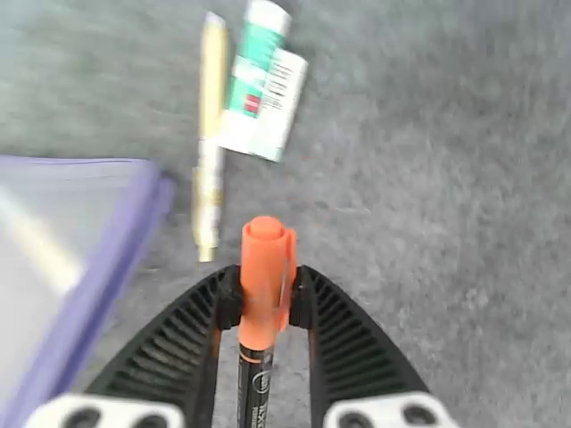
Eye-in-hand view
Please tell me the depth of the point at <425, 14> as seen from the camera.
9.3 inches.
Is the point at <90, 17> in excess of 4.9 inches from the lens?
Yes.
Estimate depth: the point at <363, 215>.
10.1 inches.
